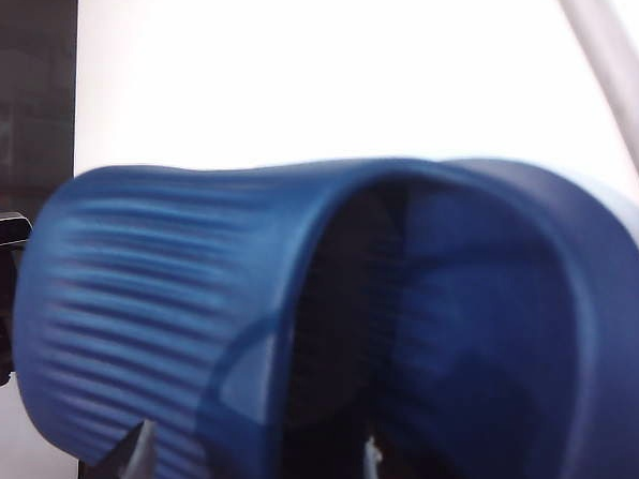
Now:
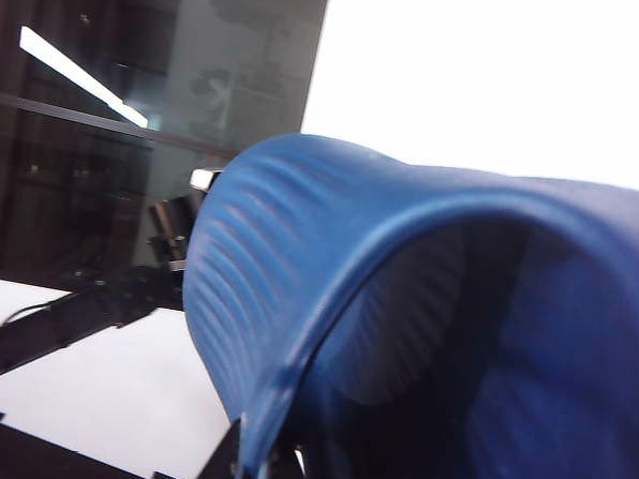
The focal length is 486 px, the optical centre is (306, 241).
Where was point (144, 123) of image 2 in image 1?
out of view
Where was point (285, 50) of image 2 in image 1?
[72, 74]
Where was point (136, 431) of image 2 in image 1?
out of view
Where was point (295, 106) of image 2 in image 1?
hidden
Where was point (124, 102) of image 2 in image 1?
out of view
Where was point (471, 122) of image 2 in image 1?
[200, 92]
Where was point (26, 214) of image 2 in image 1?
out of view
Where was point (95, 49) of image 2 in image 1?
out of view
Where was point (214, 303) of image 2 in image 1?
moved
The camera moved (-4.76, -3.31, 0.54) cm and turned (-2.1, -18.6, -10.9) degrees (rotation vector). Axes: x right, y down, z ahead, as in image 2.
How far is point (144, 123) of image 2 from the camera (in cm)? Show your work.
Match in image 1: out of view, so can't triangulate
Depth ≈ 294.0 cm
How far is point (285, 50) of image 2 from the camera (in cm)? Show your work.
Match in image 1: (72, 74)
Lens distortion: small
Corrected for the turn = (72, 74) rotated by (2.1, 18.6, 10.9) degrees = (276, 45)
Disparity in x = 276 - 285 = -9 px, too small to triangulate
Depth ≈ 297.8 cm
